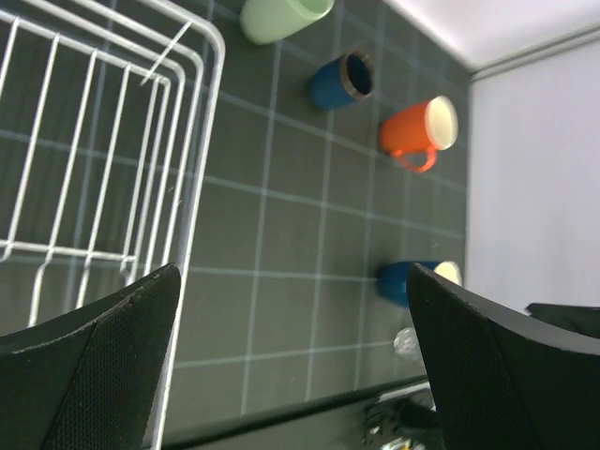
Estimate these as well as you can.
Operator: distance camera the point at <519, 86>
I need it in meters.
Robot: It's roughly 0.848 m from the lens.
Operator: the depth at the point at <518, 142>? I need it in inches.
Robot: Depth: 33.1 in.
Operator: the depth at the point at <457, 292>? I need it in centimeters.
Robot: The camera is 11.0 cm from the point at <457, 292>.
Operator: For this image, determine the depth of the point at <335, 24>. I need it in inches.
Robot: Approximately 23.2 in.
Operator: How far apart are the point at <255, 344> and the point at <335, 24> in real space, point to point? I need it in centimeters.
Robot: I get 50.5 cm.
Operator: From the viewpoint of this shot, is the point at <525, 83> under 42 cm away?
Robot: no
